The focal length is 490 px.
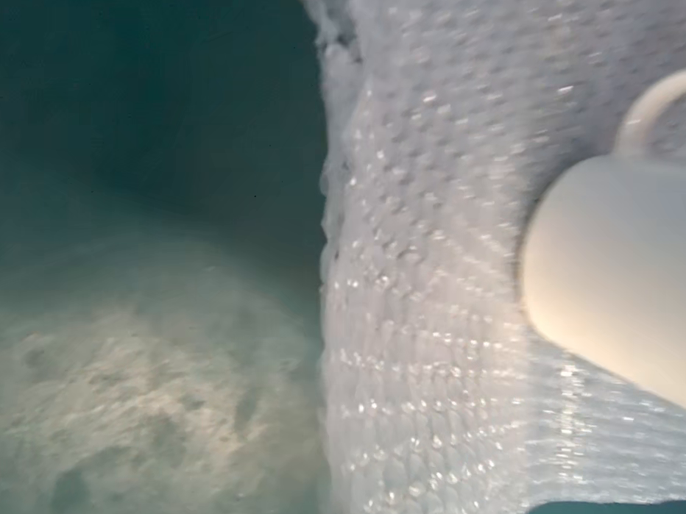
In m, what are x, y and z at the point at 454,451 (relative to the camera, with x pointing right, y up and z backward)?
(0.042, -0.068, -0.190)

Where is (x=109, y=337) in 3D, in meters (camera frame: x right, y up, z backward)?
(-0.070, -0.022, -0.150)

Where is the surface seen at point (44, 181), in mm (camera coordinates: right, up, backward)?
(-80, 19, -131)

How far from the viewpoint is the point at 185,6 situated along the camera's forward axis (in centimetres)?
13.3

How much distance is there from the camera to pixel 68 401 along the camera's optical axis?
151 mm

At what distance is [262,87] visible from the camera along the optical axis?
0.482 feet

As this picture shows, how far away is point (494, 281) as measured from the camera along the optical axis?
0.589 feet

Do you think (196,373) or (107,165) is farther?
(196,373)

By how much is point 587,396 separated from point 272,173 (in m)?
0.17

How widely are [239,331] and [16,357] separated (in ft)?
0.21

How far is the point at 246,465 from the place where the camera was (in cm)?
18.6

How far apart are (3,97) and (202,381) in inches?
3.82

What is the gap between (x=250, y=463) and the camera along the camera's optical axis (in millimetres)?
187

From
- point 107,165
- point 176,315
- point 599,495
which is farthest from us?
point 599,495

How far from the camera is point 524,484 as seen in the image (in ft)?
0.76

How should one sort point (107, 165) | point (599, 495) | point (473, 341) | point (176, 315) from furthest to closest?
point (599, 495)
point (473, 341)
point (176, 315)
point (107, 165)

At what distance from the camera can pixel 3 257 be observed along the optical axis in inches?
5.21

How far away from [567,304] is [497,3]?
0.10 metres

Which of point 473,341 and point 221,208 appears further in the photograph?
point 473,341

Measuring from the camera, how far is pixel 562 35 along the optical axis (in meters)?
0.16

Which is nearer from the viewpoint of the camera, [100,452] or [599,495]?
[100,452]

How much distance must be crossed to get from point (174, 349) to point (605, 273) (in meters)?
0.14

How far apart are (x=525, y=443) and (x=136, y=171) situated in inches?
7.32
